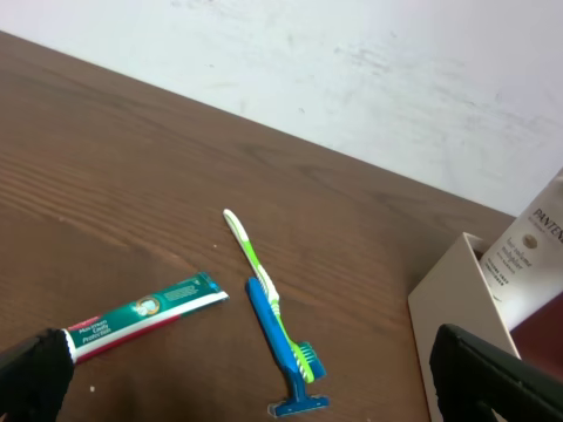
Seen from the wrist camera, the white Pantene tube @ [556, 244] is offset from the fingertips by 20.8 cm right.
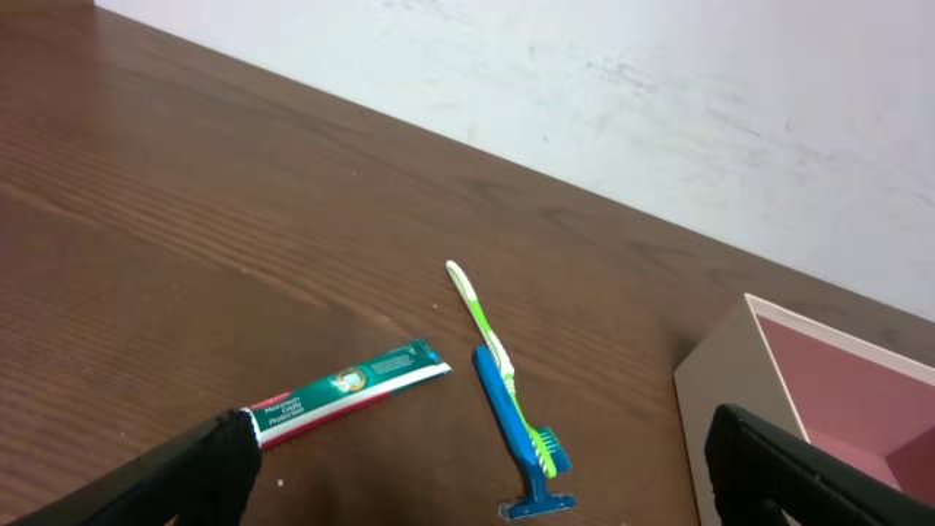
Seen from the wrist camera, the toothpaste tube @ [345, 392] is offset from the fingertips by 6.7 cm left.
